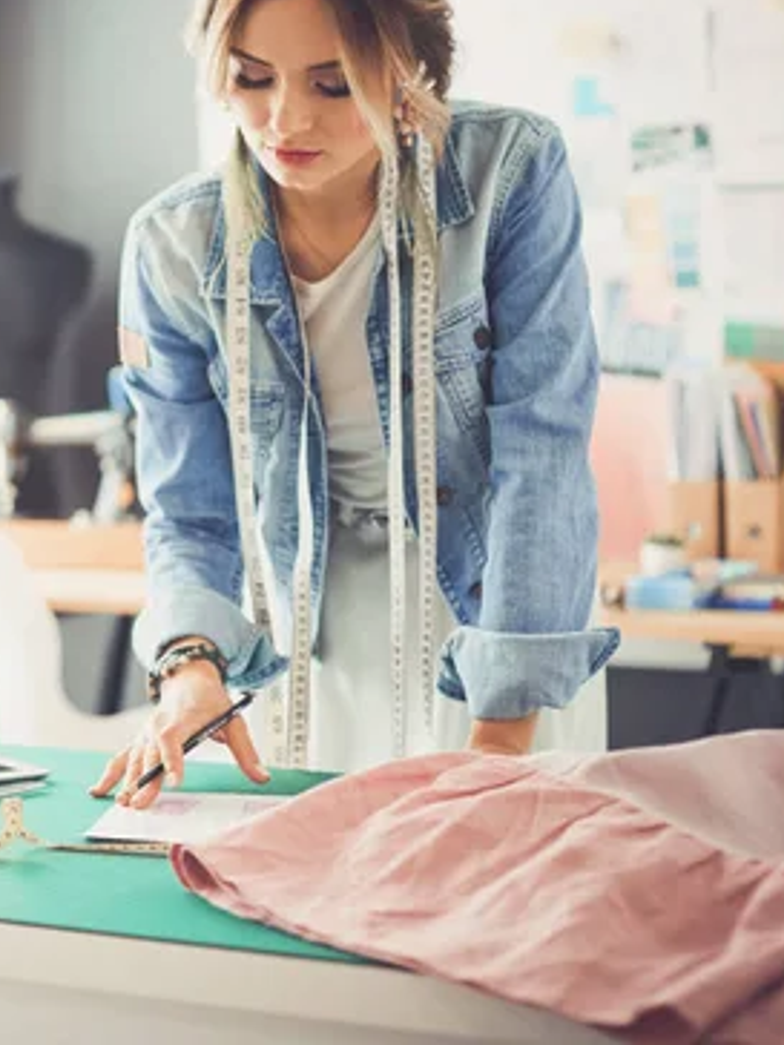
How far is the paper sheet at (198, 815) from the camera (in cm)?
180.3
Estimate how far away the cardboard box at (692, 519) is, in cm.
416.4
